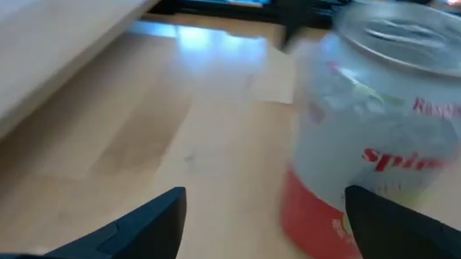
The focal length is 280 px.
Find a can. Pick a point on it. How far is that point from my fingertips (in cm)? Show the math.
Where the fingertips would meet: at (265, 198), depth ≈ 11.0 cm
Can: at (403, 87), depth ≈ 9.2 cm
Ahead = object depth − fingertip depth = 9.2 − 11.0 = -1.8 cm
Right of the fingertips ≈ 4.4 cm
Down from the fingertips ≈ -4.0 cm
Straight-line distance = √(ahead² + right² + down²) = √((-1.8)² + 4.4² + (-4.0)²) = 6.2 cm
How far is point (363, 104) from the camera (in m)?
0.096
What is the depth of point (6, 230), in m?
0.166
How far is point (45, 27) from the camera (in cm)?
25.8
